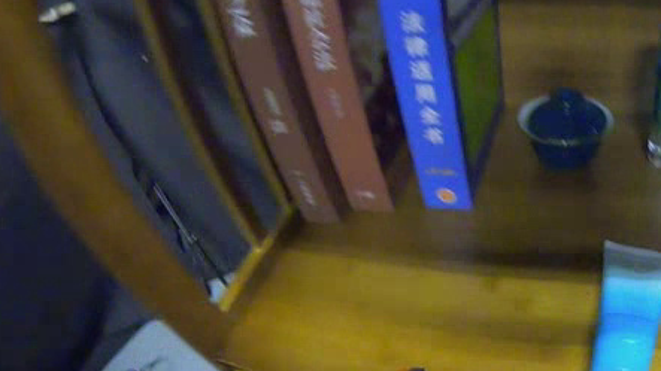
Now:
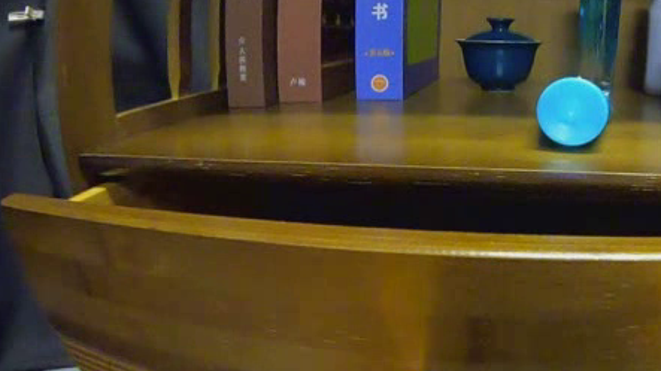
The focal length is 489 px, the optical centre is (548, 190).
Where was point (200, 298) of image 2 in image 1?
out of view
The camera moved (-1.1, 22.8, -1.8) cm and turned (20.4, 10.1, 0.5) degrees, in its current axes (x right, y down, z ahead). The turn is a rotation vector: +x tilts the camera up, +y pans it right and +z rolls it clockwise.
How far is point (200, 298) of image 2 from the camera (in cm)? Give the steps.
In image 1: out of view, so can't triangulate
Estimated depth ≈ 12.2 cm
